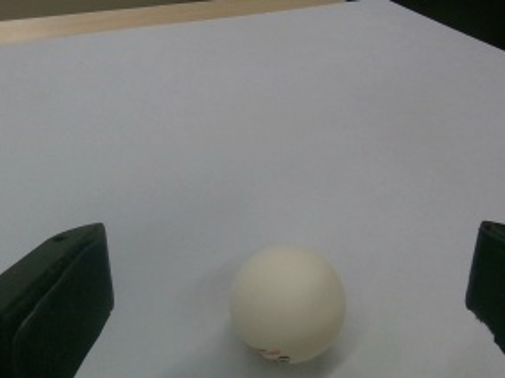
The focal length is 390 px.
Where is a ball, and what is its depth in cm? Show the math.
Pixel: (286, 302)
Opposite edges: (288, 246), (288, 362)
Size in pixels = 362 - 246 = 116 px
Physical size: about 3.7 cm
Depth = focal length * physical size / size in pixels = 390 * 3.7 / 116 = 12.4 cm
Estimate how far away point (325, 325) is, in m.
0.12
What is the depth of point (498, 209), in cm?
22.0
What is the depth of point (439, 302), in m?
0.17
